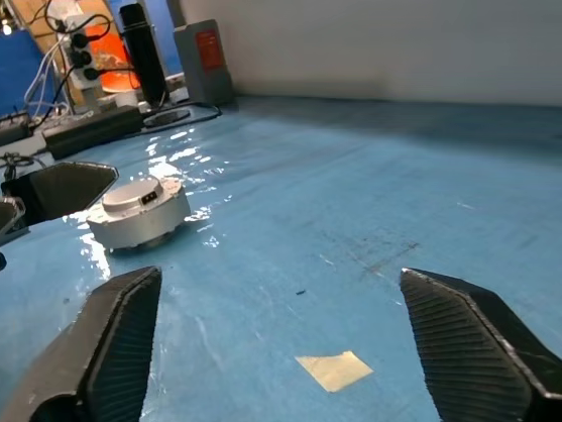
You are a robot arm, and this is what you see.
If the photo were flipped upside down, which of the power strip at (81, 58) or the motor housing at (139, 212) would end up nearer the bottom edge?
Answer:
the power strip
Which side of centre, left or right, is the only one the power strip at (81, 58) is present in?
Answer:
left
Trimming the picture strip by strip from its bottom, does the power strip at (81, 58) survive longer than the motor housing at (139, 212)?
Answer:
yes
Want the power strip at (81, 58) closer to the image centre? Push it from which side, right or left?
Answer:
left
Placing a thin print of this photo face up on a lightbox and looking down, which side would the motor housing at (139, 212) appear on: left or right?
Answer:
left
